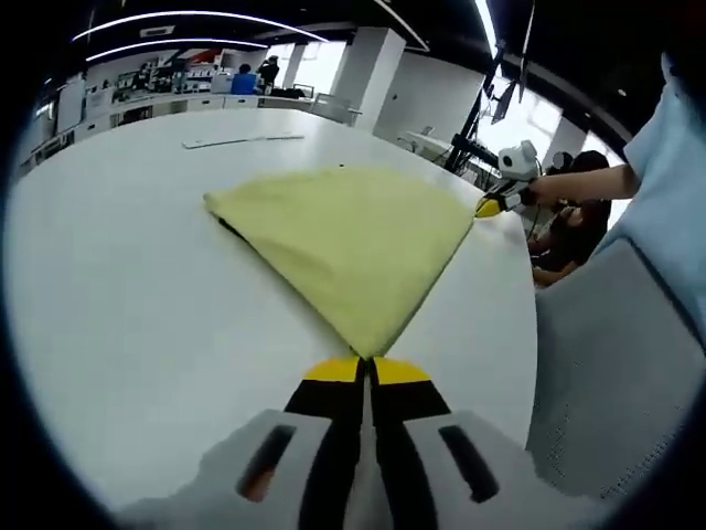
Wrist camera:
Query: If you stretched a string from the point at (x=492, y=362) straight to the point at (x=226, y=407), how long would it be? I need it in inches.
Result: Estimated: 7.0 inches.
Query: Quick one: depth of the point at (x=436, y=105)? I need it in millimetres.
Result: That's 3856 millimetres.
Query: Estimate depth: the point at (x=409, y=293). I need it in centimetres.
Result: 17.1 centimetres or so.
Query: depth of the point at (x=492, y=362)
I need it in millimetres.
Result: Close to 148 millimetres.
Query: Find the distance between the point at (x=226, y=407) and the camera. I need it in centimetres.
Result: That's 7.8 centimetres.
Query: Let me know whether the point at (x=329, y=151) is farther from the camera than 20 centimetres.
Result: yes
